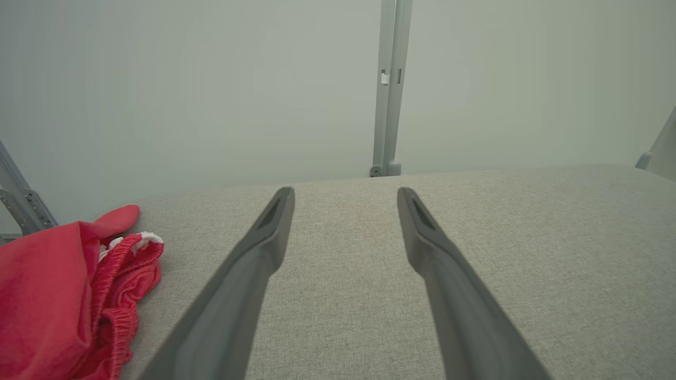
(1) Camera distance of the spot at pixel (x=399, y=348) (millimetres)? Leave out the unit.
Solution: 201
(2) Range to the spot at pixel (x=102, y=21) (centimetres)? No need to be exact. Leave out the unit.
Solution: 51
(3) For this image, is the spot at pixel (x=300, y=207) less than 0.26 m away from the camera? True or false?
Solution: false
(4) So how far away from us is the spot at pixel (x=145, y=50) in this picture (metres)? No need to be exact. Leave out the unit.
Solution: 0.55
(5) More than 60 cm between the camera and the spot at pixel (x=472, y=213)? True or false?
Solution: false
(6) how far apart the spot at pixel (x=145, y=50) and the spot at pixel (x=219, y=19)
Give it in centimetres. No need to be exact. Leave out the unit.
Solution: 18
